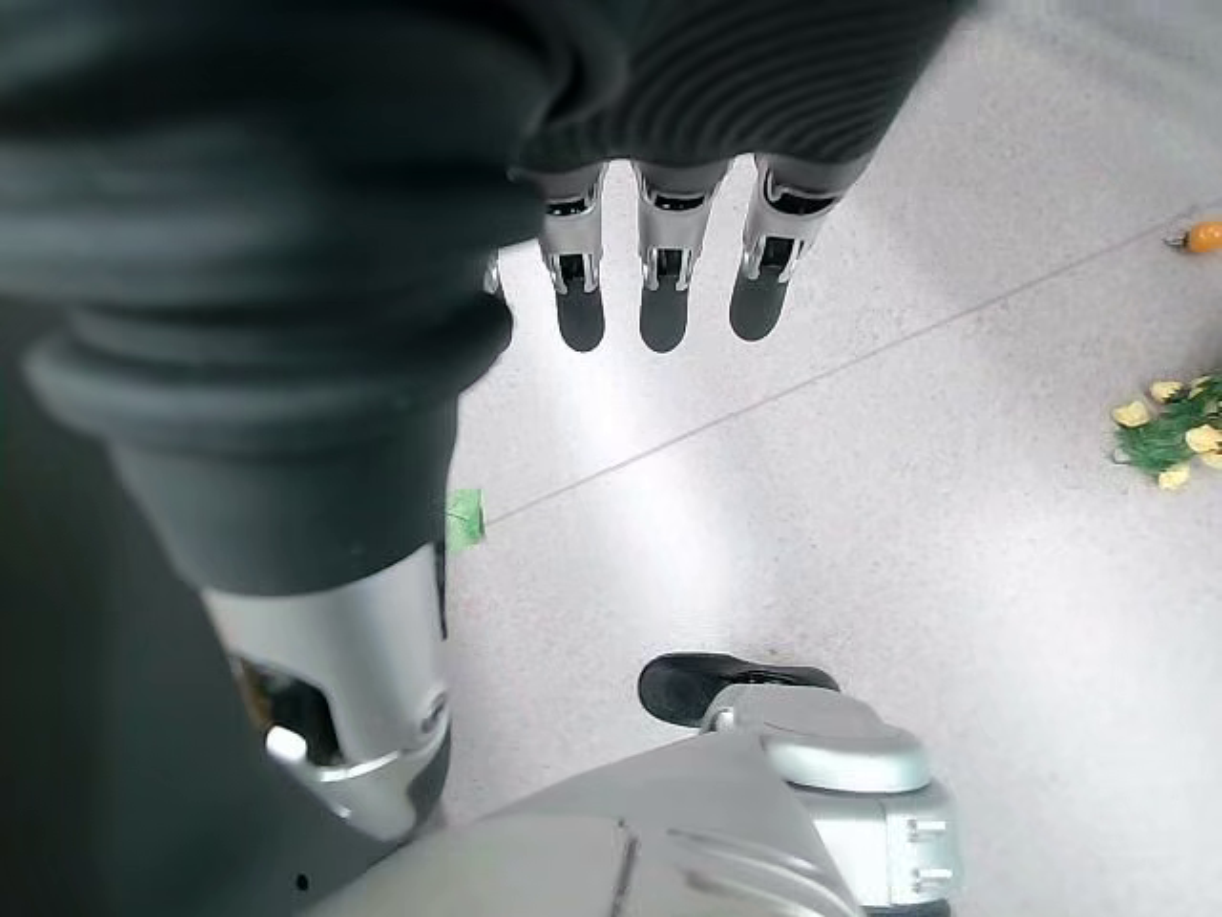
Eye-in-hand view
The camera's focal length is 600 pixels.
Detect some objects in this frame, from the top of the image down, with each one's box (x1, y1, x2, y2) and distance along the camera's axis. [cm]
- yellow flower bunch: [1111, 374, 1222, 489], 50.9 cm
- green tape piece: [445, 489, 485, 550], 71.1 cm

